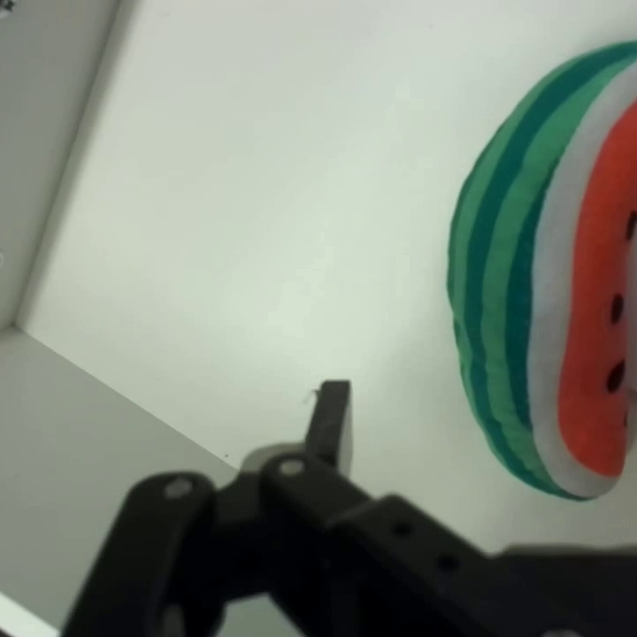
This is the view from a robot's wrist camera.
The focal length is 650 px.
- How wide must the gripper open to fit around the melon?
- The melon: about 4.6 cm.
- wondering how long the melon is
- Looks like 11.9 cm.
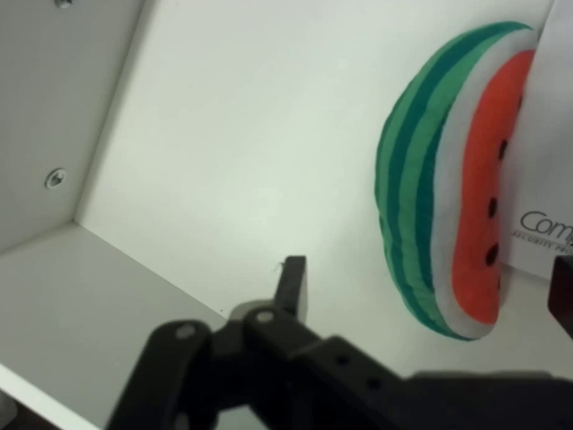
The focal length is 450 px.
- How wide must the gripper open to fit around the watermelon toy?
- The watermelon toy: about 4.6 cm.
- wondering how long the watermelon toy is
- Looks like 11.9 cm.
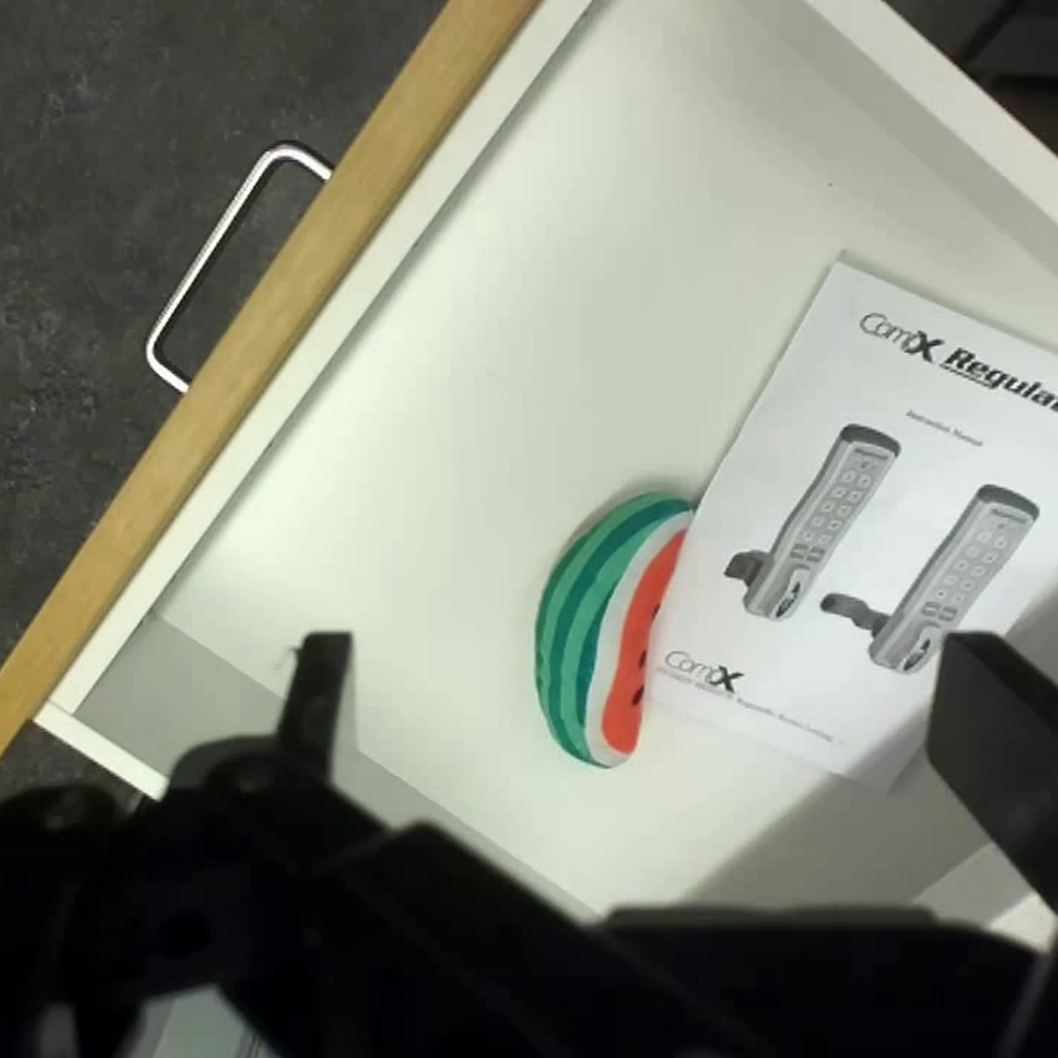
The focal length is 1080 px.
- How wide must the gripper open to fit around the white printed paper booklet?
- The white printed paper booklet: about 14.9 cm.
- wondering how long the white printed paper booklet is
- Looks like 21.2 cm.
